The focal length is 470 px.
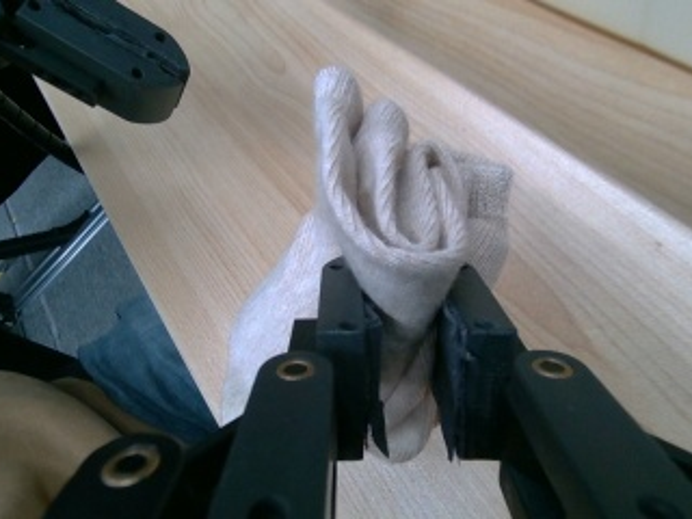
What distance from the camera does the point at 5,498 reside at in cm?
20.6

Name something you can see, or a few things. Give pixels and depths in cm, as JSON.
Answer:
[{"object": "rolled cream sock", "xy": [405, 217], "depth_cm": 8.4}]

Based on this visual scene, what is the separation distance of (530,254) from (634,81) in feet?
0.24

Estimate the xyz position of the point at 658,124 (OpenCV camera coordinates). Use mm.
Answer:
(105, -45, 155)

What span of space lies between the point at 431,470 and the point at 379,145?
0.11 metres

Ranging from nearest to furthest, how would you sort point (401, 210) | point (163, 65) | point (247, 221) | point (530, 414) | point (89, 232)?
1. point (530, 414)
2. point (401, 210)
3. point (163, 65)
4. point (247, 221)
5. point (89, 232)

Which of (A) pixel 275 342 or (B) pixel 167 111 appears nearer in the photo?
(A) pixel 275 342

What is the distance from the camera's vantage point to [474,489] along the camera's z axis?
0.14 metres

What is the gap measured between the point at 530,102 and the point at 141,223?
19.7cm

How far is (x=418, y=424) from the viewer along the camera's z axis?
89 millimetres

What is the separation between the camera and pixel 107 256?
121.4cm

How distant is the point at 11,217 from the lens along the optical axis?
4.995 ft

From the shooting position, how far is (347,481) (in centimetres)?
16.1

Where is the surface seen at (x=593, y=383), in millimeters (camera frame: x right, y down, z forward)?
(33, 17, 62)

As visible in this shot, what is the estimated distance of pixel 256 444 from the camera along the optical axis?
0.05 metres

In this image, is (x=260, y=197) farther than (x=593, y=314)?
Yes

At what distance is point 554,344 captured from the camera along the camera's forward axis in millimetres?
146

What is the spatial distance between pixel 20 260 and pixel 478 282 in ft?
5.44
